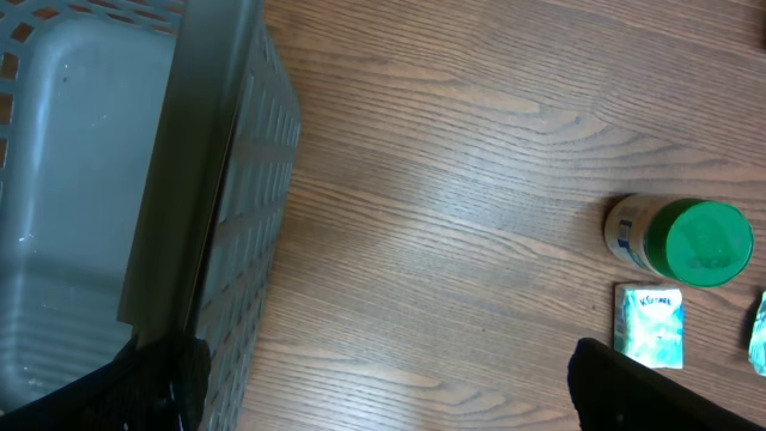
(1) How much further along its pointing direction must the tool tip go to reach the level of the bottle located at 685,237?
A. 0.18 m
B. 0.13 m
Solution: A
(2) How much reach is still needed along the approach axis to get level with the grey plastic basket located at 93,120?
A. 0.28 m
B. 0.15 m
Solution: A
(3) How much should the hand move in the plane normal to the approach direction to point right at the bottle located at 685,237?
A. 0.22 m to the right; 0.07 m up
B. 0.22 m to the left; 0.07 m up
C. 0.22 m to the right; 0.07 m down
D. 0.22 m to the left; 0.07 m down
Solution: C
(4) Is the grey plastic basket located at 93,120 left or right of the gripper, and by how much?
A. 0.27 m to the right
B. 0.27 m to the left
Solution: B
